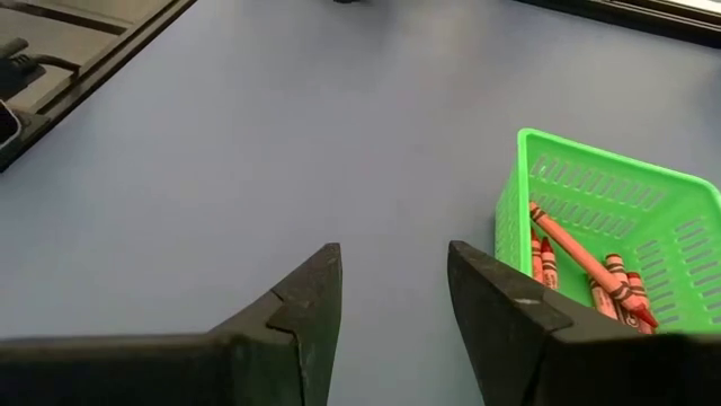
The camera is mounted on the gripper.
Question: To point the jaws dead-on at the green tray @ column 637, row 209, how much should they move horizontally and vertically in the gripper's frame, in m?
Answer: Move 0.156m to the right and 0.025m down.

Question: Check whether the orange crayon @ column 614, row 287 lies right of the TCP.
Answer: yes

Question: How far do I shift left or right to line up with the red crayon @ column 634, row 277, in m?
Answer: 0.150m to the right or so.

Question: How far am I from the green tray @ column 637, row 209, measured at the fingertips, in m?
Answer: roughly 0.192m

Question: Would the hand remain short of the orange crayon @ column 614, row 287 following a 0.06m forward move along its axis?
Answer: yes

